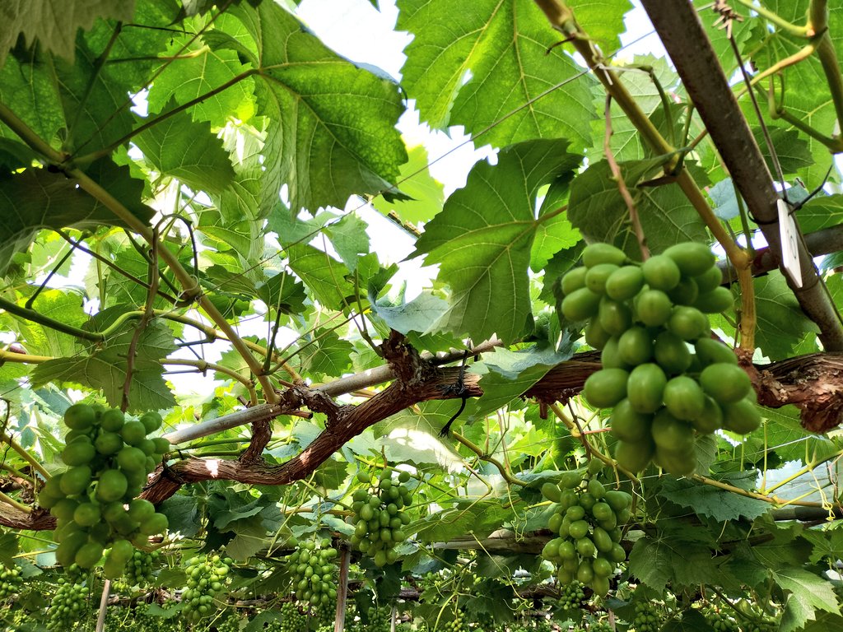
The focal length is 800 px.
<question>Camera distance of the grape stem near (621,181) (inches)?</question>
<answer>About 21.1 in from the camera.</answer>
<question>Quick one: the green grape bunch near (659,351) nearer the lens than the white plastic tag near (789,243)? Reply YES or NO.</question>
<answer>YES.</answer>
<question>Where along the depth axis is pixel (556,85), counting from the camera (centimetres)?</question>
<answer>Approximately 83.1 cm.</answer>
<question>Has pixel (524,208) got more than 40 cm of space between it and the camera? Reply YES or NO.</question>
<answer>YES.</answer>
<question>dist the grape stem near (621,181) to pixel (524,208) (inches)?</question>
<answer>That's roughly 12.4 in.</answer>
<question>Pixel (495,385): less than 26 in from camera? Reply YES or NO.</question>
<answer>NO.</answer>
